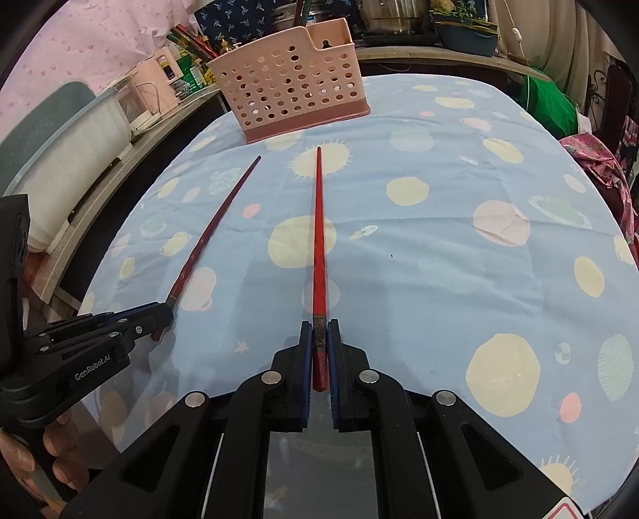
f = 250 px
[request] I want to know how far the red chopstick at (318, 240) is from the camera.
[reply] 16.6 cm
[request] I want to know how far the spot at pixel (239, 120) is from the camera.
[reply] 29.3 cm
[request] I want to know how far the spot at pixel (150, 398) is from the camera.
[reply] 13.8 cm
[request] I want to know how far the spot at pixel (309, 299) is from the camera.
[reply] 15.4 cm
